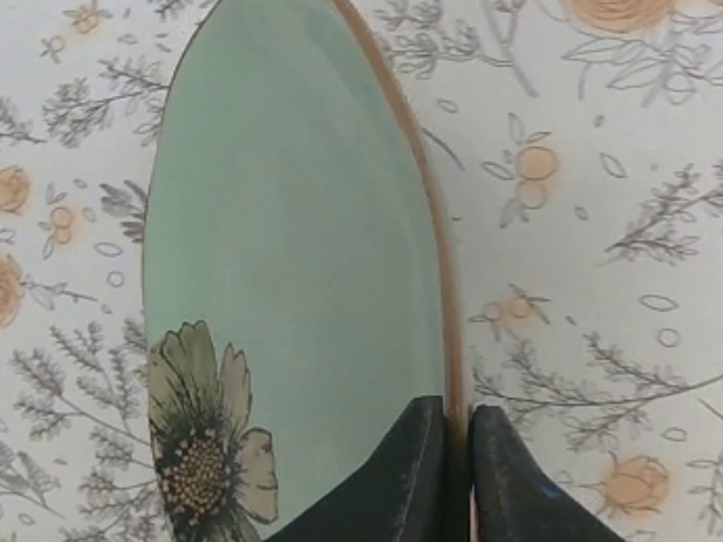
### Is the surface at x=558, y=57 nearer than 0.2 m to the camera or not?
No

### Which of the surface at x=579, y=331 and the surface at x=389, y=520 is at the greater distance from the camera?
That would be the surface at x=579, y=331.

### How far does the camera sit from the surface at x=634, y=289? (Unit: m) Roughly is fine.
0.25 m or so.

